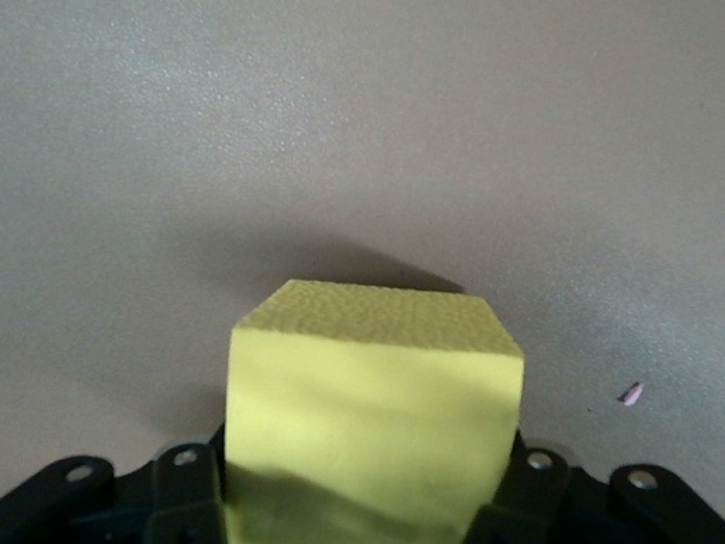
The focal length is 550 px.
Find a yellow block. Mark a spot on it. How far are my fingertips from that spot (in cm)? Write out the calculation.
Where the fingertips would meet: at (376, 424), depth ≈ 16.4 cm
Yellow block: at (373, 419), depth ≈ 11.1 cm
Forward = object depth − fingertip depth = 11.1 − 16.4 = -5.3 cm
Right of the fingertips ≈ 0.3 cm
Down from the fingertips ≈ -2.1 cm
Straight-line distance = √(forward² + right² + down²) = √((-5.3)² + 0.3² + (-2.1)²) = 5.7 cm
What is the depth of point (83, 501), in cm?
9.9
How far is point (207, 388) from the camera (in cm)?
17.0
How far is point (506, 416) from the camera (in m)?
0.114
